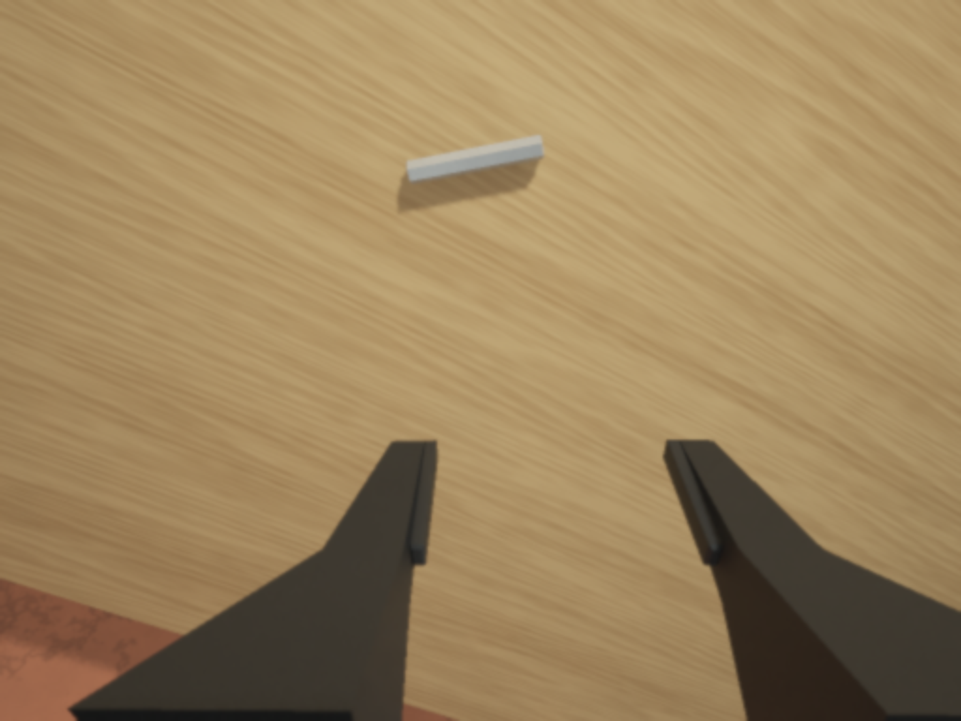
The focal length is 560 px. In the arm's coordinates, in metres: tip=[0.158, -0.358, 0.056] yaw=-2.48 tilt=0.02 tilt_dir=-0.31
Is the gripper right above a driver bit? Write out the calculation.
Driver bit: pixel (475, 160)
Where the gripper would land: (525, 242)
Error right in the image ≈ -0.016 m
Error up in the image ≈ 0.028 m
Image right, in the arm's axes = (cos(yaw), sin(yaw)) = (cos(-2.48), sin(-2.48)) = (-0.789, -0.614)
Image up, in the arm's axes = (-sin(yaw), cos(yaw)) = (0.614, -0.789)
Move = error right * image right + error up * image up = -0.016 * (-0.789, -0.614) + 0.028 * (0.614, -0.789) = (0.030, -0.012) m
Target = tip + move = (0.158, -0.358) + (0.030, -0.012) = (0.188, -0.370) m
Distance to move = sqrt(0.030^2 + (-0.012)^2) = 0.032 m
Lined up (within 0.02 m)? 0.032 >= 0.02, so no
